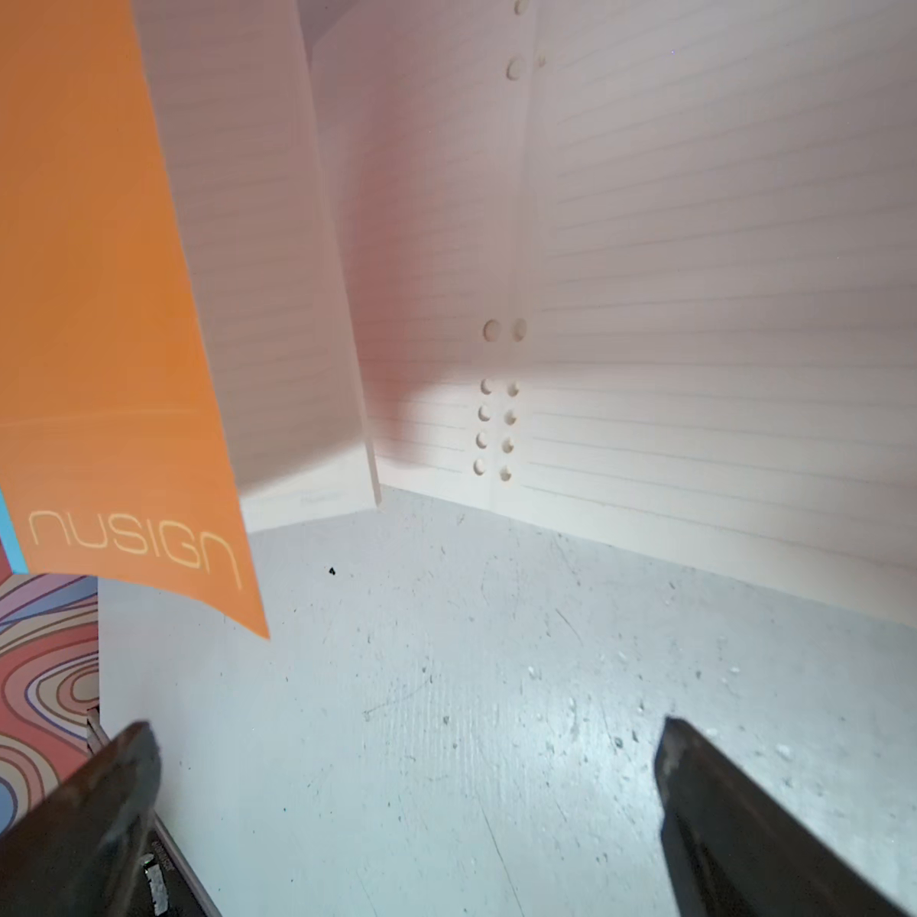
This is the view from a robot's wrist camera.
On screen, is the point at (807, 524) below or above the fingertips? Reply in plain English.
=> In the image, the point at (807, 524) is above the fingertips.
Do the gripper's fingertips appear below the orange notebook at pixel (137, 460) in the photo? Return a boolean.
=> True.
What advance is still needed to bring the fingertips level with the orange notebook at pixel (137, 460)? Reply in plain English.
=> 0.074 metres or so.
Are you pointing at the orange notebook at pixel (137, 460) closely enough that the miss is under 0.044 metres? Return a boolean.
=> false
